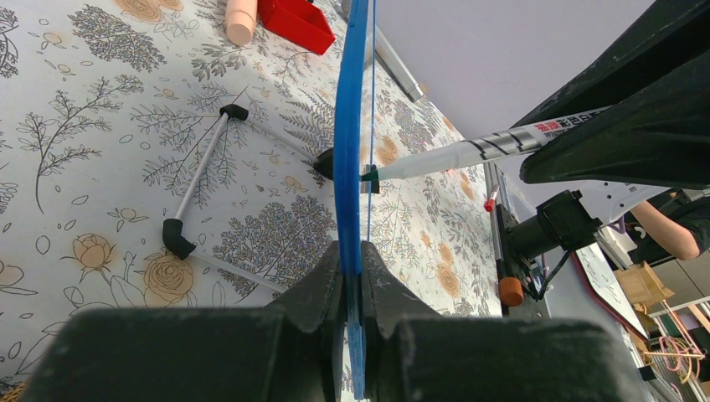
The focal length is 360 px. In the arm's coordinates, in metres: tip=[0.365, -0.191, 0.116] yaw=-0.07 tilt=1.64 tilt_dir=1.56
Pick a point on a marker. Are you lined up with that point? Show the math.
Marker: pixel (521, 140)
Going straight down, the gripper lands at: (231, 338)
Gap right in the image ≈ 0.020 m
Gap up in the image ≈ 0.017 m
Image right, in the arm's axes = (cos(yaw), sin(yaw)) = (cos(-0.07), sin(-0.07)) = (0.998, -0.070)
Image up, in the arm's axes = (-sin(yaw), cos(yaw)) = (0.070, 0.998)
Move = gap right × image right + gap up × image up = 0.020 × (0.998, -0.070) + 0.017 × (0.070, 0.998) = (0.021, 0.016) m
Goal = tip + move = (0.365, -0.191) + (0.021, 0.016) = (0.386, -0.175) m
Length of the move = √(0.021² + 0.016²) = 0.026 m
Lined up (within 0.02 m)? 0.026 ≥ 0.02, so no
